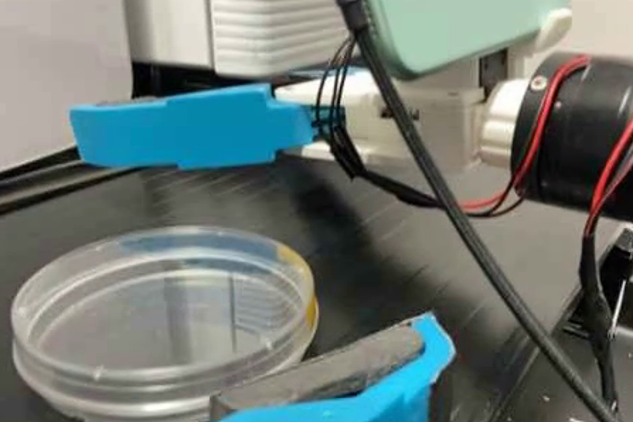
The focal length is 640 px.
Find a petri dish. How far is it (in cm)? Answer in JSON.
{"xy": [157, 374], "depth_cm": 17.0}
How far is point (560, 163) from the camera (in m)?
0.224
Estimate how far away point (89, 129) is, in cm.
30.2
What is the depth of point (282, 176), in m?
0.393
